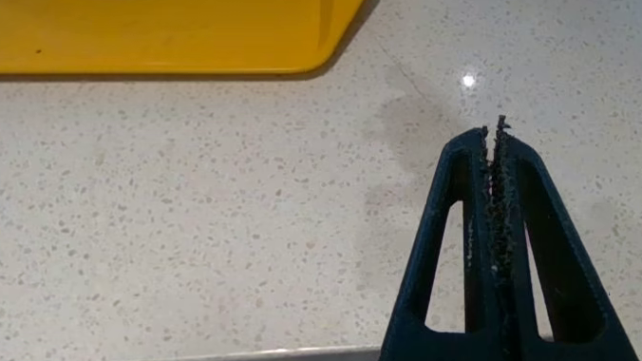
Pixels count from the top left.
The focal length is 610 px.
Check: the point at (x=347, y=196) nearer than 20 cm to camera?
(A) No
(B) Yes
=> (A)
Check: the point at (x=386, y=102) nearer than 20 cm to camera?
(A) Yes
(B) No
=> (B)
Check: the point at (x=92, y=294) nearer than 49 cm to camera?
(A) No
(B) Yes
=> (B)
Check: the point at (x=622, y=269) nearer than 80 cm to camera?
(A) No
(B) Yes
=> (B)
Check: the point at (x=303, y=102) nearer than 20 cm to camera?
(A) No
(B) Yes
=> (A)
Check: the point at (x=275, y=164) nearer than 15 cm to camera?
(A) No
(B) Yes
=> (A)
